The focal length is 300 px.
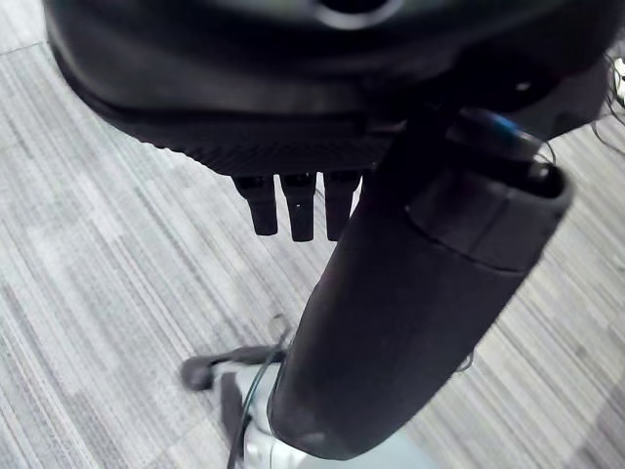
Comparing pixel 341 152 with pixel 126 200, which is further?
pixel 126 200

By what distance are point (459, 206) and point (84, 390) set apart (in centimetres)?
70.1

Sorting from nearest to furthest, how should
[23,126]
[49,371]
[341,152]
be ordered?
[341,152] < [49,371] < [23,126]

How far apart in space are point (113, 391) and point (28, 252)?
0.311 m

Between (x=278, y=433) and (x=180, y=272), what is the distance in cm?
59.1

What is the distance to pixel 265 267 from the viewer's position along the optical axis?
26.44 inches

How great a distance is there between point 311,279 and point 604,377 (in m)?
0.882

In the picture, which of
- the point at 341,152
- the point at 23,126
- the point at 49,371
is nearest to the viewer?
the point at 341,152

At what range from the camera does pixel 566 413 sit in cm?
75.1

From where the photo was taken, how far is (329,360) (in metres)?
0.073

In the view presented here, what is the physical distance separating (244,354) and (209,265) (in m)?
0.203

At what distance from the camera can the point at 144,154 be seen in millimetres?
673

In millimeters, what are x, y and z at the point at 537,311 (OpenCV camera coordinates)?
(598, 181, 830)

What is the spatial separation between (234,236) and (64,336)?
1.161ft

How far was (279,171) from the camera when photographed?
8.5cm

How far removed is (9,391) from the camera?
48.7 cm

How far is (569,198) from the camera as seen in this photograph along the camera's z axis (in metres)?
0.042

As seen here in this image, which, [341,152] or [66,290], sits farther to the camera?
[66,290]

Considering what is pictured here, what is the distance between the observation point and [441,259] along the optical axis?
4.8cm

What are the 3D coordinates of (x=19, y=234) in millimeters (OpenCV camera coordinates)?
(-592, -26, 560)

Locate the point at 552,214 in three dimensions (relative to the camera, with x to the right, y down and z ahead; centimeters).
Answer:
(3.2, -0.5, 4.1)

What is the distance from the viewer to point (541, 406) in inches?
29.07
